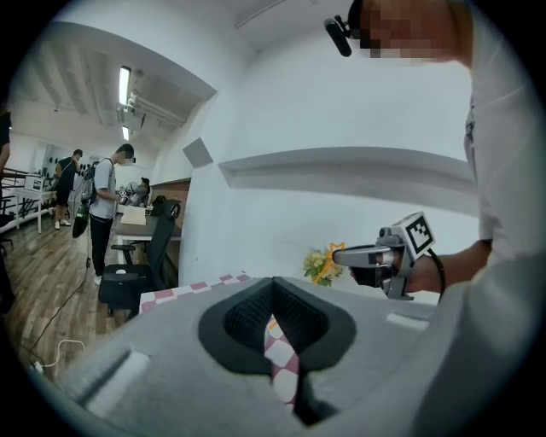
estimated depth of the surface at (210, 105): 0.792 m
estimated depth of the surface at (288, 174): 0.733 m
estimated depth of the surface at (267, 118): 0.661 m
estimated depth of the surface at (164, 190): 2.664 m
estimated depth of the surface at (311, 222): 0.631 m
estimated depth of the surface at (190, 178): 1.362 m
